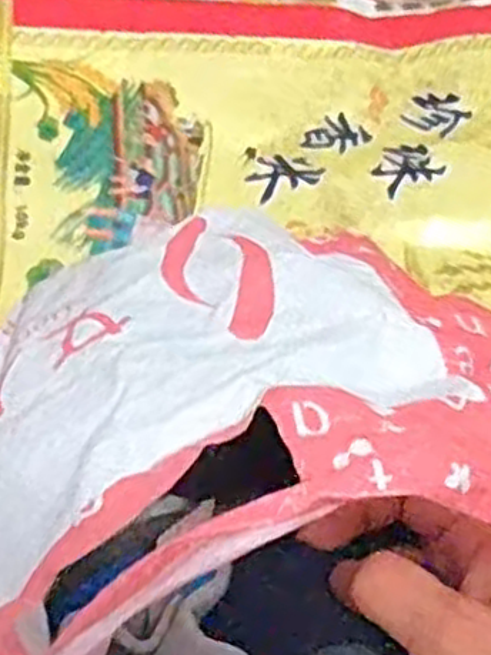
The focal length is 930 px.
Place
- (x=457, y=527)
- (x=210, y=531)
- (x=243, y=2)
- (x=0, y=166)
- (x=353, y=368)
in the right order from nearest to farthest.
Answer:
1. (x=210, y=531)
2. (x=353, y=368)
3. (x=457, y=527)
4. (x=0, y=166)
5. (x=243, y=2)

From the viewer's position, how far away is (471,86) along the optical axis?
536mm

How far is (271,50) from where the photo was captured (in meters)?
0.546

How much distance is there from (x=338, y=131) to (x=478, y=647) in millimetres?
347

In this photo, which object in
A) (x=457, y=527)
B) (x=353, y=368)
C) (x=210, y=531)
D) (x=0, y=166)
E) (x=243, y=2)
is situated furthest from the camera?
(x=243, y=2)

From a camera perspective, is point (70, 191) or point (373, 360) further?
point (70, 191)

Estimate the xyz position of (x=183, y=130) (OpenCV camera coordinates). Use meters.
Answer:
(-0.034, -0.111, 0.526)

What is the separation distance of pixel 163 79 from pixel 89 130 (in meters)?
0.052

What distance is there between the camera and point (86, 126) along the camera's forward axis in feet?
1.715

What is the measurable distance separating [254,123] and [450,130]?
11.2 centimetres

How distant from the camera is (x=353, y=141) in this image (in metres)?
0.527

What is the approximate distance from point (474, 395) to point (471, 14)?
41.1 centimetres

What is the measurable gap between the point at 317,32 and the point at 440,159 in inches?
4.60

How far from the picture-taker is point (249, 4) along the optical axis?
557mm

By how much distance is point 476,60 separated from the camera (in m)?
0.544

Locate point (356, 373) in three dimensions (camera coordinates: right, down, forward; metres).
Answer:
(0.027, 0.011, 0.225)

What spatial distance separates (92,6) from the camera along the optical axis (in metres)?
0.540

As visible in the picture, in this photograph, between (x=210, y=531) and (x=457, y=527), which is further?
(x=457, y=527)

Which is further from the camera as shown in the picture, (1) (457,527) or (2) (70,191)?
(2) (70,191)

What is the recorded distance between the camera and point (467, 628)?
0.250m

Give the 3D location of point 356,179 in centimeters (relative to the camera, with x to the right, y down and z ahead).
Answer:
(6.1, -8.1, 50.5)

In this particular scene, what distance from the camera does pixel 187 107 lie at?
1.737 feet
